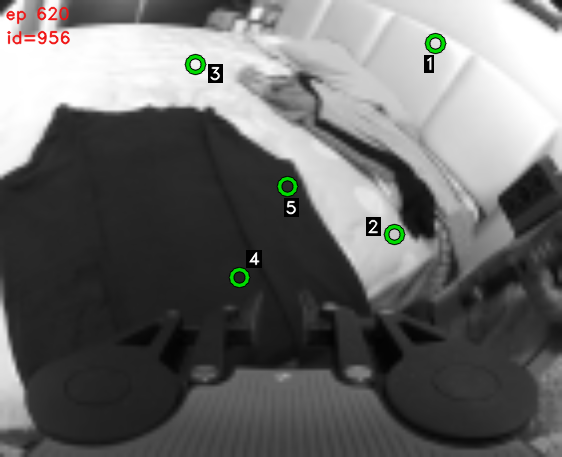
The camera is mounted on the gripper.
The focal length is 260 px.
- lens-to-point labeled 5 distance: 36.1 cm
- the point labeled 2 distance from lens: 42.0 cm
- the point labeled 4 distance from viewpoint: 24.9 cm
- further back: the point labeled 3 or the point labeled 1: The point labeled 1
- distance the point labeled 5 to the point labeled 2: 20.6 cm
